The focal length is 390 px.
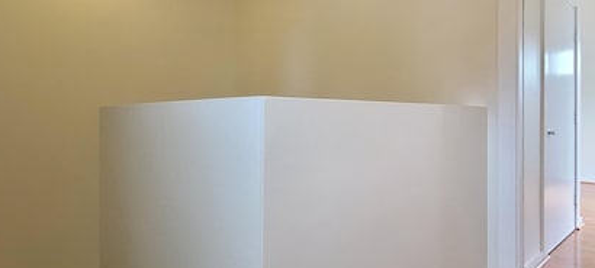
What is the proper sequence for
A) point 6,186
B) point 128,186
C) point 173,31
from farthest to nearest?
point 173,31
point 6,186
point 128,186

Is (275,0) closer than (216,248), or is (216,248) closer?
(216,248)

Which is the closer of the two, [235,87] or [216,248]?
[216,248]

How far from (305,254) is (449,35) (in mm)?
1410

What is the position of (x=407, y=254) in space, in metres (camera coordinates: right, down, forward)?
(0.43, 0.46, 1.51)

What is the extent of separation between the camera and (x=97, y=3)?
2467 millimetres

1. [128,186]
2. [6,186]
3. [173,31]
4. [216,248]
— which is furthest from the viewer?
[173,31]

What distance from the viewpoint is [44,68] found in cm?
229

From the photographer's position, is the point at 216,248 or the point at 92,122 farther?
the point at 92,122

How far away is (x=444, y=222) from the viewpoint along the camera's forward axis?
166 centimetres

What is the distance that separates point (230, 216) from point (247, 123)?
0.28 meters

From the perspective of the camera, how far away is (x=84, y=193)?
8.02 feet

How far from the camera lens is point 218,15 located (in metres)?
3.05

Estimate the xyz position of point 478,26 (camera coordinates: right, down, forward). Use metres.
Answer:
(0.92, -0.54, 1.87)

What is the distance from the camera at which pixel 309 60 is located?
2.69m

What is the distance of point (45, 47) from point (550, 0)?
10.1 feet

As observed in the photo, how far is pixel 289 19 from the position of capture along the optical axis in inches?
110

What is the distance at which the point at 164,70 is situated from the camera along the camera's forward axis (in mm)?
2773

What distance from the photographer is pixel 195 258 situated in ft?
4.45

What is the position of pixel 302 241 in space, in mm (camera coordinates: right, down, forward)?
(22, 311, 1179)

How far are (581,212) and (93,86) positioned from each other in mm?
4252

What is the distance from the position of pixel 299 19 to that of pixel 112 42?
1163 millimetres

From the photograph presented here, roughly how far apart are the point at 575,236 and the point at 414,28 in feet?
7.44
